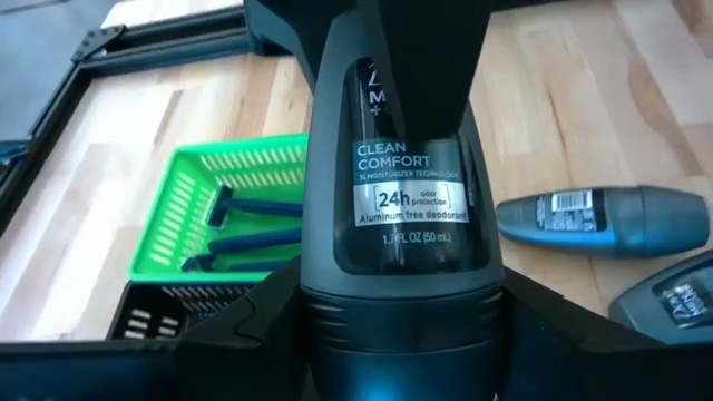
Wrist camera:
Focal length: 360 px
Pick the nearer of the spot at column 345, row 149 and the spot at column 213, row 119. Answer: spot at column 345, row 149
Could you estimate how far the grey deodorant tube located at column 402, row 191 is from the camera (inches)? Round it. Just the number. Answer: 3
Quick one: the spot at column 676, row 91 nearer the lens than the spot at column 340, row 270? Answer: no
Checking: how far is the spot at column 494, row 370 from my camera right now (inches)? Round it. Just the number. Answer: 3
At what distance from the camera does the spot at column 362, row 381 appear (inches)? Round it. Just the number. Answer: 3
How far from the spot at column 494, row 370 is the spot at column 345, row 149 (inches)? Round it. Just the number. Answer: 2
